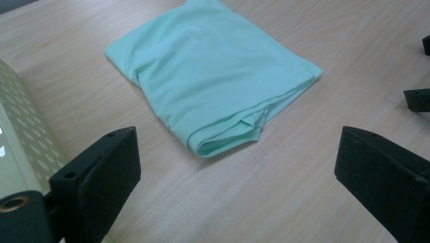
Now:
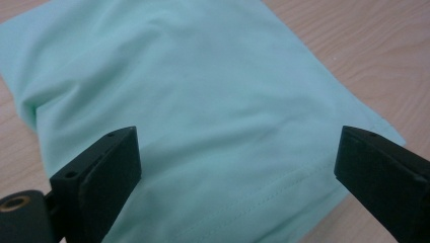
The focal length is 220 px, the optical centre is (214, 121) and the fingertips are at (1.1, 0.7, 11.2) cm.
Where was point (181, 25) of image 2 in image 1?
[199, 31]
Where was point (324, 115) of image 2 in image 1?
[278, 64]
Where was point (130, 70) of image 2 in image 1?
[178, 54]
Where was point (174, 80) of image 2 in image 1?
[200, 56]
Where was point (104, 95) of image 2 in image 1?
[168, 65]
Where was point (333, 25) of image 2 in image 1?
[285, 23]
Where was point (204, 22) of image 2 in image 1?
[211, 29]
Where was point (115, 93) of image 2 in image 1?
[173, 64]
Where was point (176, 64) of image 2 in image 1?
[200, 49]
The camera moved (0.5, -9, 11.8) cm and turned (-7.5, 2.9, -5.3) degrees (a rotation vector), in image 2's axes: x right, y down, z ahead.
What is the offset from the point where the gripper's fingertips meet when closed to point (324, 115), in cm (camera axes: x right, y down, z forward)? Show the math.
In image 1: (278, 64)
Lens distortion: small
Corrected for the turn = (278, 64) rotated by (7.5, -2.9, 5.3) degrees = (275, 39)
Parallax in y = 39 - 115 = -76 px
Pixels from centre = 39 - 121 = -82 px
Depth = (focal length * move down - pixels from centre * move ahead) / parallax = (220 * (-9) - (-82) * 11.8) / (-76) = (-1980 - (-967.6)) / (-76) = -1012.4 / (-76) = 13.3 cm
Right of the camera = (x - centre x) * depth / focal length = (324 - 214) * 13.3 / 220 = 6.7 cm
Down from the camera = (y - centre y) * depth / focal length = (115 - 121) * 13.3 / 220 = -0.4 cm
From the fingertips = (right, down, depth) - fingertips = (6.7, -0.4, 13.3) - (1.1, 0.7, 11.2) = (5.6, -1.1, 2.1) cm
Between the fingers? no
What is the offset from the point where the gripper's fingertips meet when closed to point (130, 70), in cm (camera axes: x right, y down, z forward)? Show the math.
In image 1: (178, 54)
Lens distortion: small
Corrected for the turn = (178, 54) rotated by (7.5, -2.9, 5.3) degrees = (172, 16)
Parallax in y = 16 - 70 = -54 px
Pixels from centre = 16 - 121 = -105 px
Depth = (focal length * move down - pixels from centre * move ahead) / parallax = (220 * (-9) - (-105) * 11.8) / (-54) = (-1980 - (-1239)) / (-54) = -741 / (-54) = 13.7 cm
Right of the camera = (x - centre x) * depth / focal length = (130 - 214) * 13.7 / 220 = -5.2 cm
Down from the camera = (y - centre y) * depth / focal length = (70 - 121) * 13.7 / 220 = -3.2 cm
From the fingertips = (right, down, depth) - fingertips = (-5.2, -3.2, 13.7) - (1.1, 0.7, 11.2) = (-6.3, -3.9, 2.5) cm
Between the fingers? no
